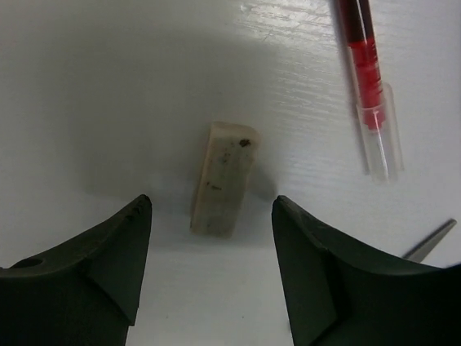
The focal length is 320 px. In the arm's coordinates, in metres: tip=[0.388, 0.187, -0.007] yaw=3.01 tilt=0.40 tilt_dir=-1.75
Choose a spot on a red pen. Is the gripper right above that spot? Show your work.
Red pen: pixel (356, 32)
Spot straight below the gripper: (210, 202)
Offset right in the picture ≈ 0.053 m
Offset up in the picture ≈ 0.074 m
Picture right, in the arm's axes = (cos(yaw), sin(yaw)) = (cos(3.01), sin(3.01)) = (-0.991, 0.131)
Picture up, in the arm's axes = (-sin(yaw), cos(yaw)) = (-0.131, -0.991)
Move = offset right × picture right + offset up × picture up = 0.053 × (-0.991, 0.131) + 0.074 × (-0.131, -0.991) = (-0.062, -0.066) m
Target = tip + move = (0.388, 0.187) + (-0.062, -0.066) = (0.326, 0.121) m
Length of the move = √((-0.062)² + (-0.066)²) = 0.091 m
Lined up (within 0.02 m)? 0.091 ≥ 0.02, so no
